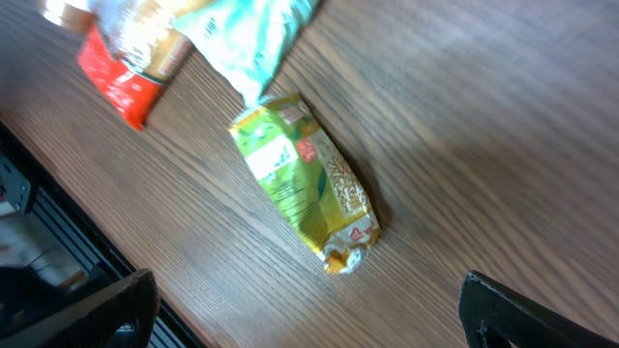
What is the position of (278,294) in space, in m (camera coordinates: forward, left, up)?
(0.320, 0.029, -0.125)

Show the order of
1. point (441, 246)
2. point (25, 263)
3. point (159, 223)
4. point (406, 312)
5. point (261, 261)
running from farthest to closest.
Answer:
point (25, 263), point (159, 223), point (261, 261), point (406, 312), point (441, 246)

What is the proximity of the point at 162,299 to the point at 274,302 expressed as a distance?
0.172 m

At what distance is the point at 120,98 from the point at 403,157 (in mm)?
263

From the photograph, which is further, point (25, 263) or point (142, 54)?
point (25, 263)

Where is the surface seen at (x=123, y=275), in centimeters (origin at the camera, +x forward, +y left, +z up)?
(39.4, 23.2, -13.1)

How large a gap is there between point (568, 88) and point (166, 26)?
284mm

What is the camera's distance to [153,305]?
9.4 cm

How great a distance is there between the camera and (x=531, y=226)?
210 millimetres

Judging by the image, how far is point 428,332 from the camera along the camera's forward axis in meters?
0.263

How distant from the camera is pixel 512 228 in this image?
0.216m

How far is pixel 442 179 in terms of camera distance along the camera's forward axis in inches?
8.88

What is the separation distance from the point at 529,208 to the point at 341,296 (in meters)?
0.168

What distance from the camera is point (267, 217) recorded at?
0.299 meters

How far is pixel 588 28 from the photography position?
0.173 m

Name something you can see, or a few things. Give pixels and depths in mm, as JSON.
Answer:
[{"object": "green packet", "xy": [305, 179], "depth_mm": 216}]

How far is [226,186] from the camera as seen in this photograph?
1.011 feet

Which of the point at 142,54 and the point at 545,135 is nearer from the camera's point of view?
the point at 545,135
